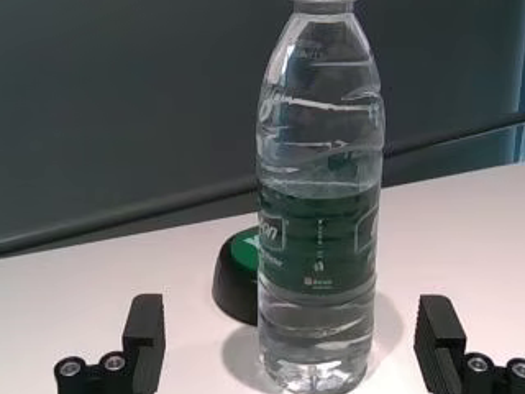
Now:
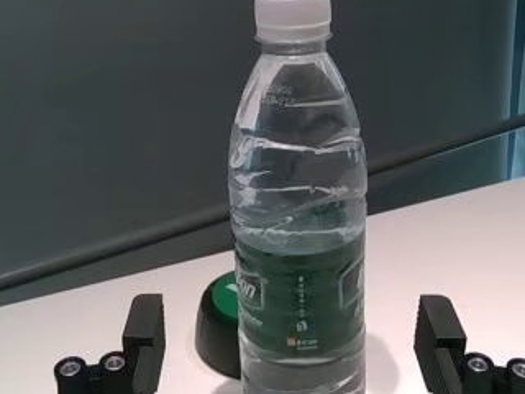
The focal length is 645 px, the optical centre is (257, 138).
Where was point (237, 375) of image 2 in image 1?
[253, 320]
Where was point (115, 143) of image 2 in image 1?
[132, 117]
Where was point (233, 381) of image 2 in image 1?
[249, 327]
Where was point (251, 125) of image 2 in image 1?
[280, 80]
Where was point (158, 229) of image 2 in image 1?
[171, 199]
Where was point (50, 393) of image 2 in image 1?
[75, 330]
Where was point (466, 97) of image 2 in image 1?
[476, 90]
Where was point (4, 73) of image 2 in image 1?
[28, 42]
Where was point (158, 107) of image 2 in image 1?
[175, 84]
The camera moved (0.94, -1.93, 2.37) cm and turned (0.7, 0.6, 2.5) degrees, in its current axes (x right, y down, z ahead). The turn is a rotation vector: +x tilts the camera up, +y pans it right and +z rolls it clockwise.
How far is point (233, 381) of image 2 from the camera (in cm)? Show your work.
Same point in image 1: (249, 327)
Lens distortion: small
With the camera's turn undone = (249, 327) rotated by (-0.7, -0.6, -2.5) degrees = (251, 336)
Parallax in y = 336 - 381 = -45 px
Pixels from centre = 336 - 138 = 198 px
Depth = (focal length · move down - pixels from centre · move ahead) / parallax = (645 · (-1.93) - 198 · 2.37) / (-45) = (-1244.85 - 469.26) / (-45) = -1714.11 / (-45) = 38.1 cm
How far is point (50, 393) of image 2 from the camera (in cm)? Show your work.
Same point in image 1: (75, 330)
Lens distortion: small
With the camera's turn undone = (75, 330) rotated by (-0.7, -0.6, -2.5) degrees = (76, 347)
Parallax in y = 347 - 393 = -46 px
Pixels from centre = 347 - 138 = 209 px
Depth = (focal length · move down - pixels from centre · move ahead) / parallax = (645 · (-1.93) - 209 · 2.37) / (-46) = (-1244.85 - 495.33) / (-46) = -1740.18 / (-46) = 37.8 cm
